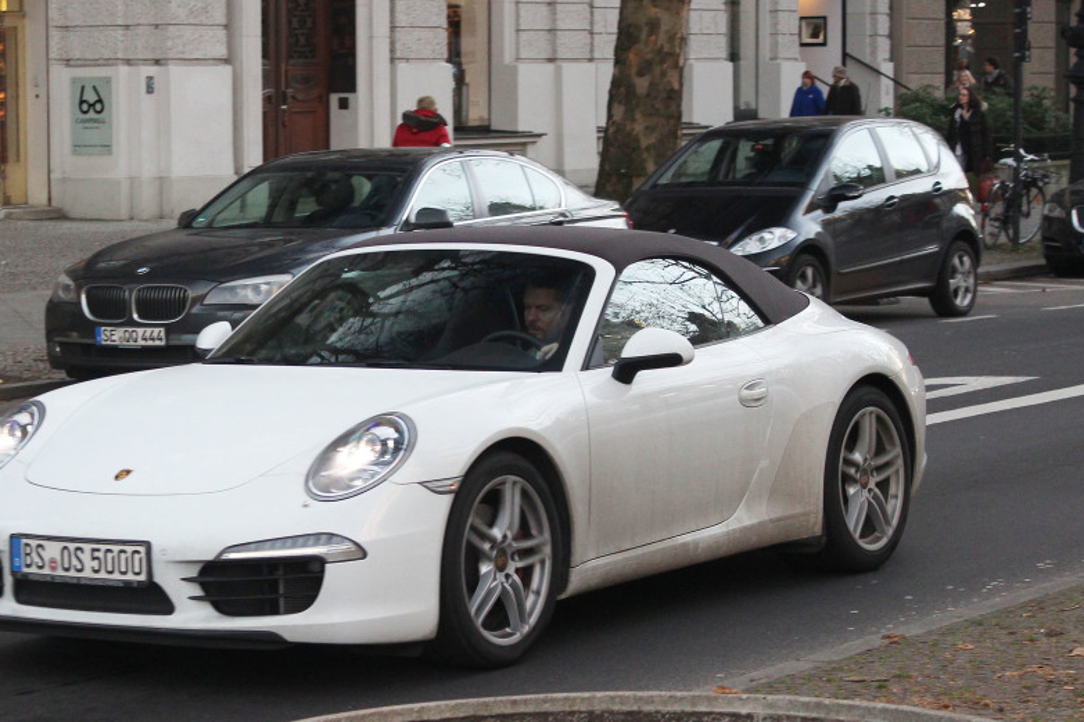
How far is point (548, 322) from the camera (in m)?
7.453
